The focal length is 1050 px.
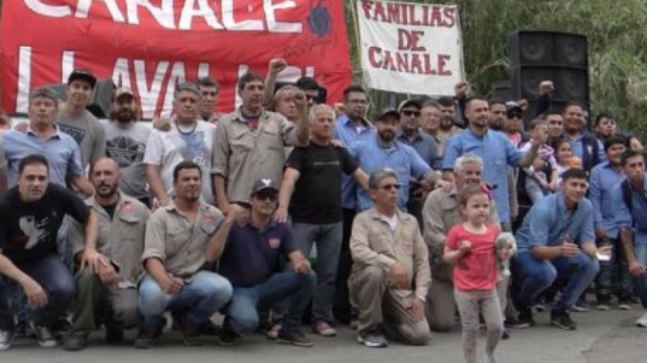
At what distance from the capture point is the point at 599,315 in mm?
9815

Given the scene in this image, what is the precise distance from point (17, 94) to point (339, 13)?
11.7 feet

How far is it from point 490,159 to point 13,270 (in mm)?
4119

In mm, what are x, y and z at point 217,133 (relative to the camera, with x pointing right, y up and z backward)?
(-832, 374, -8287)

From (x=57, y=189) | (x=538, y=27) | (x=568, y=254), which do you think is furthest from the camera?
(x=538, y=27)

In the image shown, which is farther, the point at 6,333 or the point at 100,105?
the point at 100,105

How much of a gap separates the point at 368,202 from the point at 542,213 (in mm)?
1497

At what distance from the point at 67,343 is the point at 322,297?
80.9 inches

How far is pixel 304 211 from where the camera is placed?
8.29 m

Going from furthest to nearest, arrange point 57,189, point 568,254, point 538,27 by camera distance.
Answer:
1. point 538,27
2. point 568,254
3. point 57,189

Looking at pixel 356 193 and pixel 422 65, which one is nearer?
pixel 356 193

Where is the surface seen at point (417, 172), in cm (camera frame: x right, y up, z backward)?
(81, 8, -905)

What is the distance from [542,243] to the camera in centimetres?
892

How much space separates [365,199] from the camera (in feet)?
28.8

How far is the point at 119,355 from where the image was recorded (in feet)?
24.0

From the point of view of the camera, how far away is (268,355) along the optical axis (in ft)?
24.4

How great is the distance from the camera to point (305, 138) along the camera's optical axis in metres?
8.14

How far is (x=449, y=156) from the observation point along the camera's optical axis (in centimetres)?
921

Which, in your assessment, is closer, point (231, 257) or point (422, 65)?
point (231, 257)

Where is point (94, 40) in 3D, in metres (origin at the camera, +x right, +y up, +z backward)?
(-2.29, 1.41, -10.47)

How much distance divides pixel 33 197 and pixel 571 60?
287 inches

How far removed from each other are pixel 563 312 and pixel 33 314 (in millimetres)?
4379

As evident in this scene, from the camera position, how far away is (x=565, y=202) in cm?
898
